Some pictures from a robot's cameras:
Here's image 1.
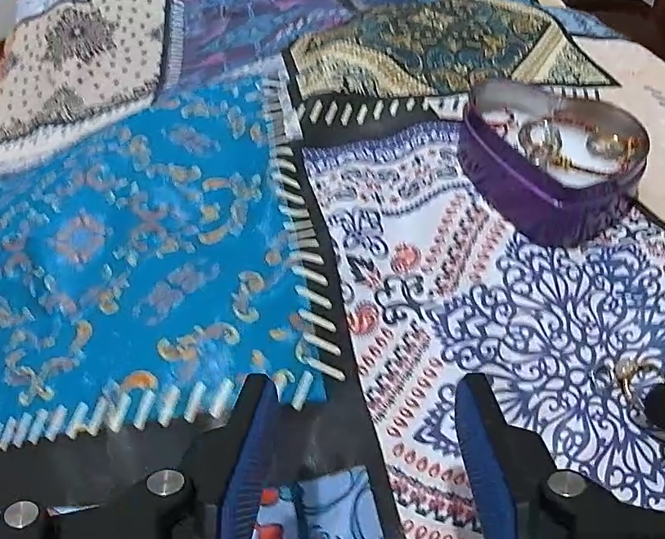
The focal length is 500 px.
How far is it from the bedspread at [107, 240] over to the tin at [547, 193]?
My estimate is 21.7 centimeters.
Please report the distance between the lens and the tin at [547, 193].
I'd estimate 19.6 centimeters.
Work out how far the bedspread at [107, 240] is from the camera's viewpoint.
Roughly 24.9 centimeters from the viewpoint.
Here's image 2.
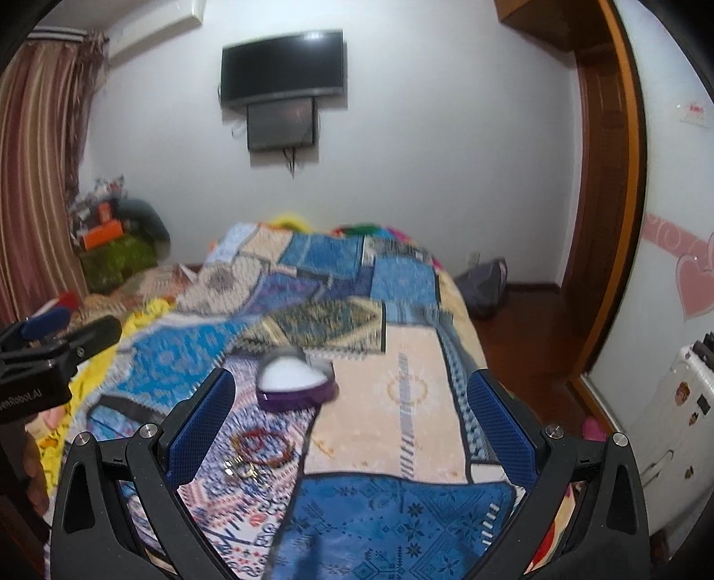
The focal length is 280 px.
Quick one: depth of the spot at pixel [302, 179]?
The camera is 150.2 centimeters from the spot at pixel [302, 179].
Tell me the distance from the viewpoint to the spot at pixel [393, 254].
Its depth is about 87.7 centimeters.
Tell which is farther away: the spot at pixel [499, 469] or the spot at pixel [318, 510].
Looks like the spot at pixel [499, 469].
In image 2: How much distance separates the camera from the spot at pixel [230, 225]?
Depth: 161.2 centimeters.
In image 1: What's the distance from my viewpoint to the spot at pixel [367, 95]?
Depth: 29.2 centimeters.
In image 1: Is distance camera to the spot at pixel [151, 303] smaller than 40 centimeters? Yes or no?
Yes
